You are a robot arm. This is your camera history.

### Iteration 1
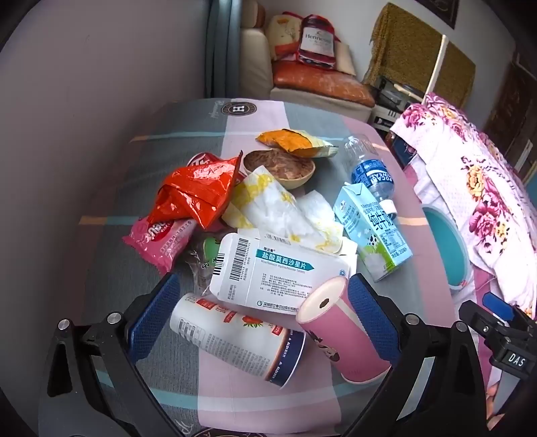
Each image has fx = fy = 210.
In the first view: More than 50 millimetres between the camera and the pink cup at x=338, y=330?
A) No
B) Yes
B)
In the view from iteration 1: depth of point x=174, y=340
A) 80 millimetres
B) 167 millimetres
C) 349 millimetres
B)

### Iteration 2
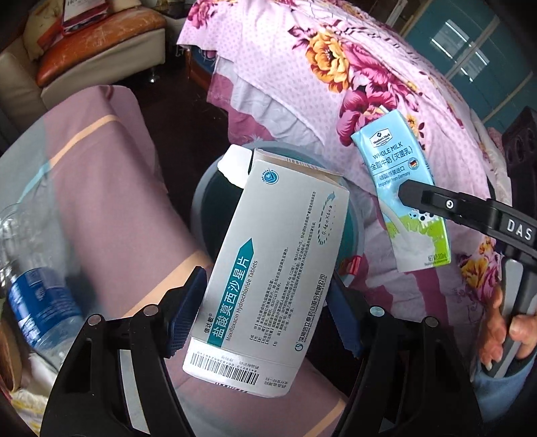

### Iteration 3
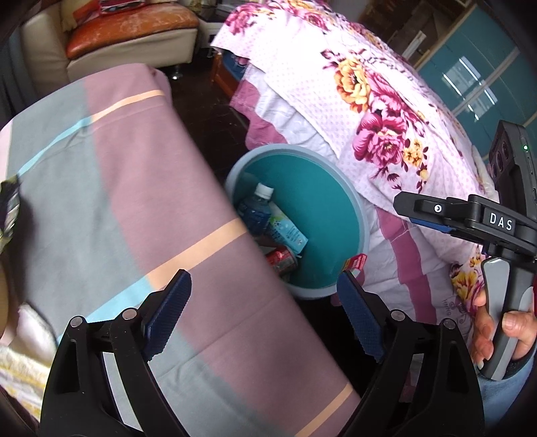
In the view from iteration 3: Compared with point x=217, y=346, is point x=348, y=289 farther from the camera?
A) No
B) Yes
A)
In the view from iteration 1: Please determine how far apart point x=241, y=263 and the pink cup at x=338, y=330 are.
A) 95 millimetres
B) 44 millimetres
A)
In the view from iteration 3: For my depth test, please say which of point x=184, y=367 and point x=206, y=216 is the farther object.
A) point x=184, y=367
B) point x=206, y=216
B)
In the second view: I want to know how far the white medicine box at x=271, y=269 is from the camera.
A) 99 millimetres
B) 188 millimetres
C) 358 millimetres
A)
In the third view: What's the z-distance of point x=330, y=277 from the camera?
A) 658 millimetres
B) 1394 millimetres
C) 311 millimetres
C)
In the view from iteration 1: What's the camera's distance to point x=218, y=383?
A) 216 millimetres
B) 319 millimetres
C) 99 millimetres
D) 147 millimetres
D)
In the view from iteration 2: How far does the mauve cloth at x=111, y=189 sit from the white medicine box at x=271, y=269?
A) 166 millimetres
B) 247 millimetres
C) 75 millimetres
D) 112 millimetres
A)
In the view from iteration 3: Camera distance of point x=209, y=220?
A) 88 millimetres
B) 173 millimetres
B)
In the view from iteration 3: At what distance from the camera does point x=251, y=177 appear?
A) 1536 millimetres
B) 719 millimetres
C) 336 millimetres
C)
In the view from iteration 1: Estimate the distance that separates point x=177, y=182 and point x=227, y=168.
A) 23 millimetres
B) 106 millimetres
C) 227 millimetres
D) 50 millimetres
D)
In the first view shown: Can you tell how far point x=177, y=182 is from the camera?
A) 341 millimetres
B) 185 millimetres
B)
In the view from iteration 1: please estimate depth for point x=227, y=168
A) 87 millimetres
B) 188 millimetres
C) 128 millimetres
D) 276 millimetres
B)
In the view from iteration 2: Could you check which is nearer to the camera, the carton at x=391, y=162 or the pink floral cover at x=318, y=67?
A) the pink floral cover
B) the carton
B)
